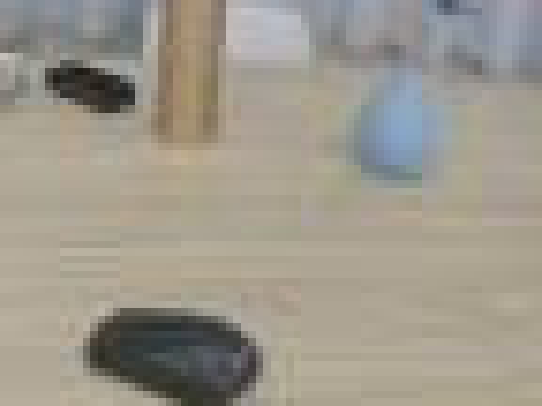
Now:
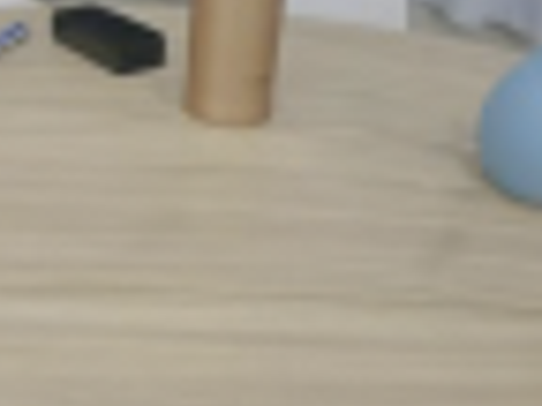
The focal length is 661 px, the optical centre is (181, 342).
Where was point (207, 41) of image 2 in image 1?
[172, 91]
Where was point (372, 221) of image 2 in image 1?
[288, 197]
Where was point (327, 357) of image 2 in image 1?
[269, 266]
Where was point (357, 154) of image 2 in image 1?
[275, 157]
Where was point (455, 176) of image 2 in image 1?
[342, 165]
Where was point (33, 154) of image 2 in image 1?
[65, 169]
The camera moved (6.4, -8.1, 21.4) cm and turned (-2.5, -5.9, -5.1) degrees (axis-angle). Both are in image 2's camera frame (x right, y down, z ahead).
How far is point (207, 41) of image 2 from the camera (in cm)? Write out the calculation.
Same point in image 1: (172, 91)
Lens distortion: too large to triangulate
Estimated depth ≈ 41.3 cm
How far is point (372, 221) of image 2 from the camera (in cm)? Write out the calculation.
Same point in image 1: (288, 197)
Lens distortion: too large to triangulate
Estimated depth ≈ 37.6 cm
